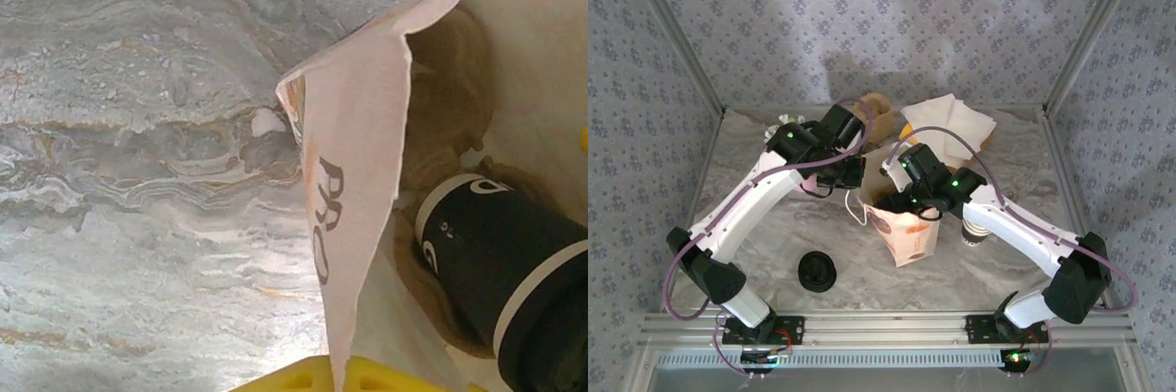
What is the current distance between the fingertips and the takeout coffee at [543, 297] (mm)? approximately 97 mm
